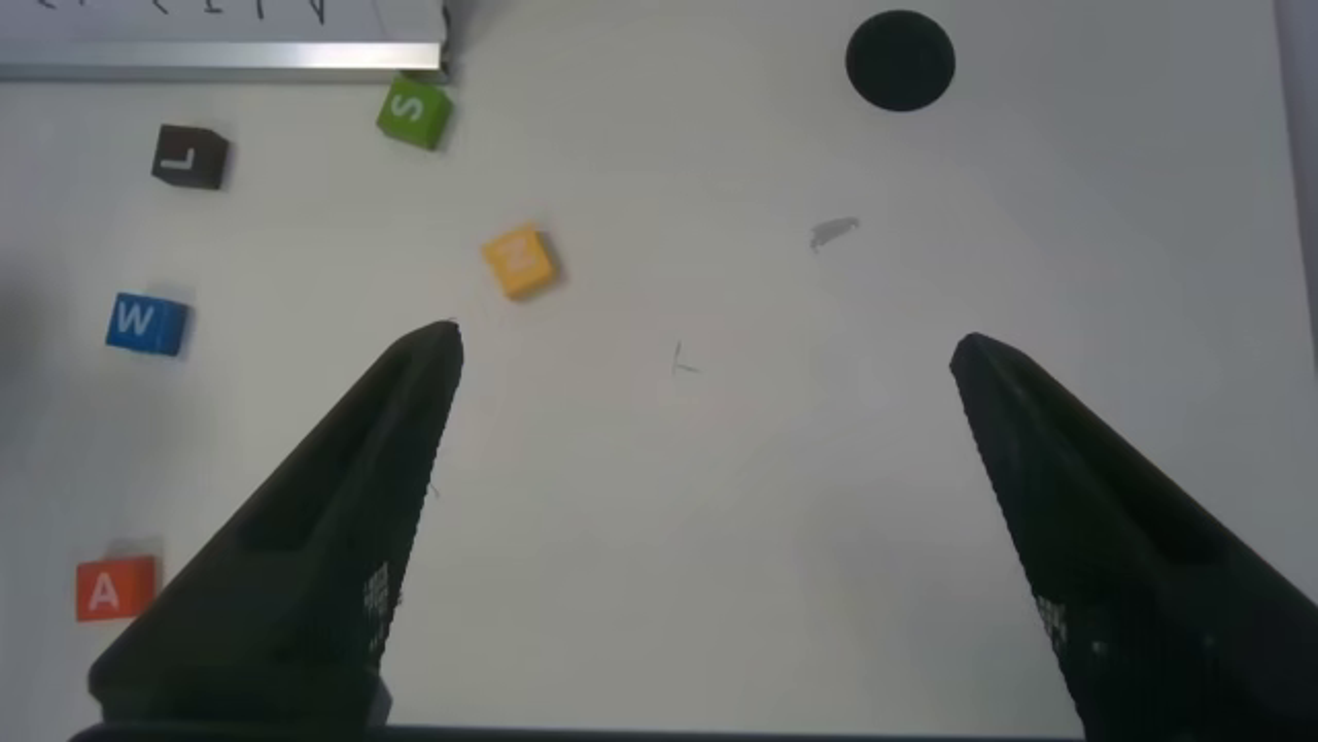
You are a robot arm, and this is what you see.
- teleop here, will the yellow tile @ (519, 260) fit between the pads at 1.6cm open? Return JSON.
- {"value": false}
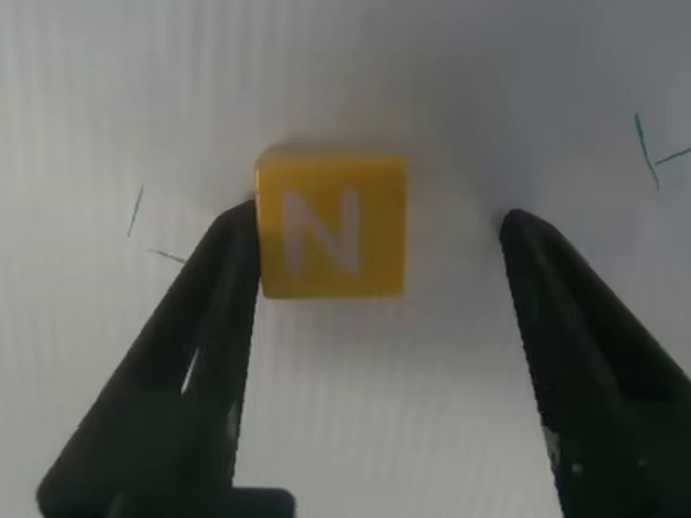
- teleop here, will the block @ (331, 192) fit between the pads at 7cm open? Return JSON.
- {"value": true}
